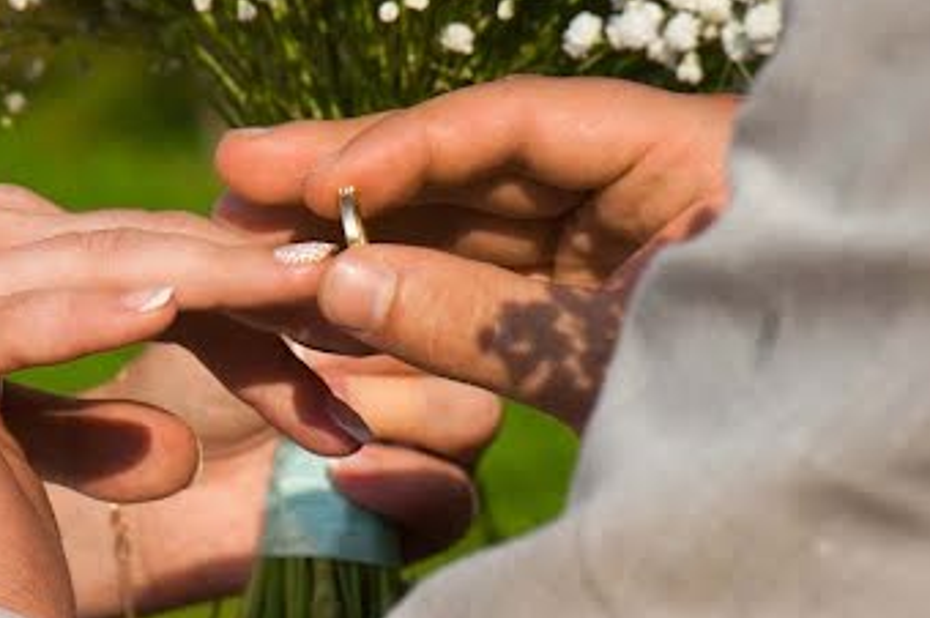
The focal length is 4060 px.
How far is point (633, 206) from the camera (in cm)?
113.4
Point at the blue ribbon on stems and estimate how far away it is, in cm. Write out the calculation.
Position in the image: (321, 515)
Opposite edges: (272, 479), (397, 564)
Apparent size = √((397 − 272)² + (564 − 479)²) = 151 px
True size ≈ 4.8 cm
Depth = focal length × true size ÷ apparent size = 4060 × 4.8 ÷ 151 = 129.1 cm
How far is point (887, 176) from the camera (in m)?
0.747
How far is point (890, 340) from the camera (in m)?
0.745
